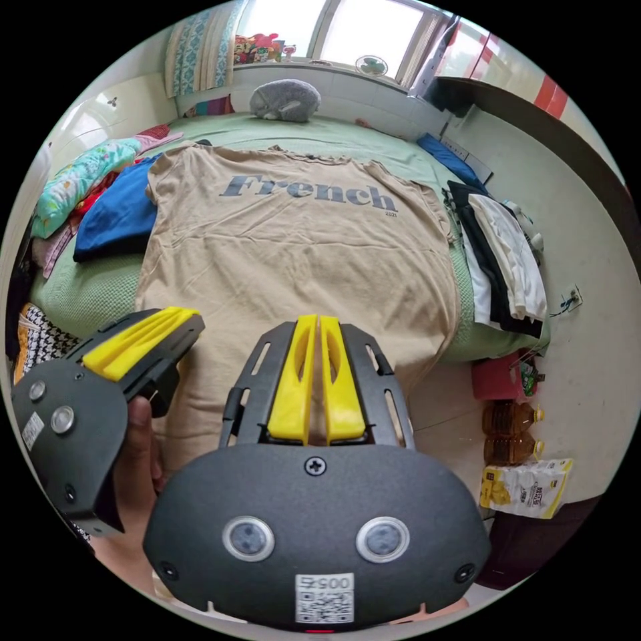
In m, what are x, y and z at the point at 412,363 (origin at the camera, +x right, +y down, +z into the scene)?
(0.132, 0.057, 0.247)

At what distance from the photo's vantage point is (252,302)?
0.726 feet

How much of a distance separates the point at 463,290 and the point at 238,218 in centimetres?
44.1

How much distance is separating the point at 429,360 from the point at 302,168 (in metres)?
0.516

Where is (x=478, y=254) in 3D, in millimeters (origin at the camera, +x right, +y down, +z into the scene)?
(344, -153, 302)

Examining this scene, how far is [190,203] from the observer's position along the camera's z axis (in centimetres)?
26.6

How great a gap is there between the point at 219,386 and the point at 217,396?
0.035 feet

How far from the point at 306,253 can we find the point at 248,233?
10.2cm

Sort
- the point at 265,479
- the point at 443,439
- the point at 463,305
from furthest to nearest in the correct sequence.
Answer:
the point at 443,439, the point at 463,305, the point at 265,479

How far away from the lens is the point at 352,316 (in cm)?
24.4

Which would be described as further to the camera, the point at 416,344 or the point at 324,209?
the point at 324,209

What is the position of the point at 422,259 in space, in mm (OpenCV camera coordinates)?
(184, -118, 298)

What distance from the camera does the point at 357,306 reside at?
252 mm

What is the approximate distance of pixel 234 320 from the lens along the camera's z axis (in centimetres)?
20.8

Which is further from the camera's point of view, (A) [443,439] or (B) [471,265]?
(A) [443,439]

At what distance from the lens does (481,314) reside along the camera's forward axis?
0.942ft

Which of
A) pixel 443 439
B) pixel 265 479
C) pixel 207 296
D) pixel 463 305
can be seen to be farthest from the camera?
pixel 443 439

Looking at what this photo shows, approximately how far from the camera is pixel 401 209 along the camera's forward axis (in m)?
0.356

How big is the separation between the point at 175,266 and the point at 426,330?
0.407 metres

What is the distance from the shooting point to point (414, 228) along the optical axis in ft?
1.094

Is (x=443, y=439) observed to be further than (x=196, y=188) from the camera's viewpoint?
Yes

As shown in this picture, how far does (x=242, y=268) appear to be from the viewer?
0.777 feet

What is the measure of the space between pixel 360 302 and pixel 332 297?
0.040 metres
